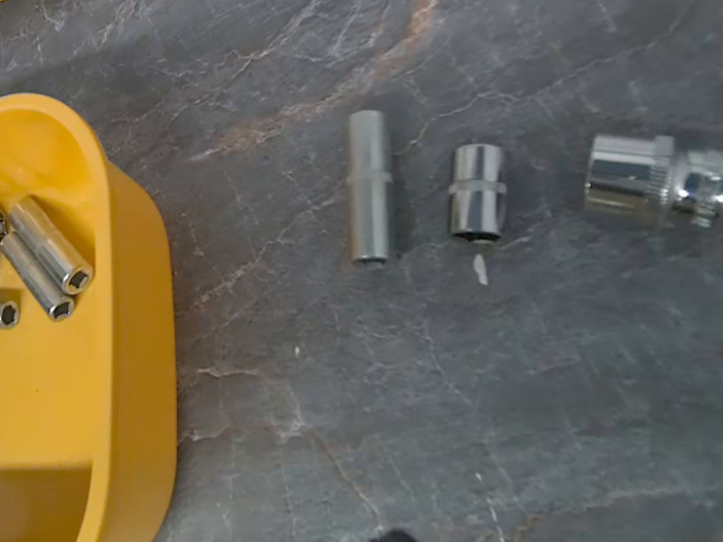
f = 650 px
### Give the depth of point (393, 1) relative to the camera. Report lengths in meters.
0.248 meters

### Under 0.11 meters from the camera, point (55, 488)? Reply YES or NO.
NO

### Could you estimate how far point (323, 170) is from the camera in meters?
0.242 meters

